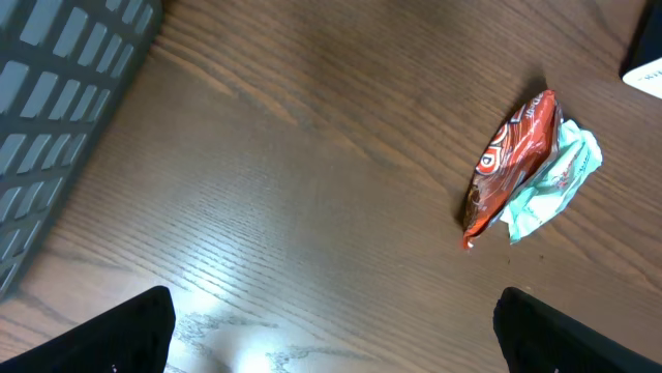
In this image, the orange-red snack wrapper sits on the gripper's right.
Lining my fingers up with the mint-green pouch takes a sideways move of 7.4 in to the right.
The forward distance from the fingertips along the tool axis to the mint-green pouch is 7.7 in.
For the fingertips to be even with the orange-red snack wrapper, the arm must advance 8.8 in.
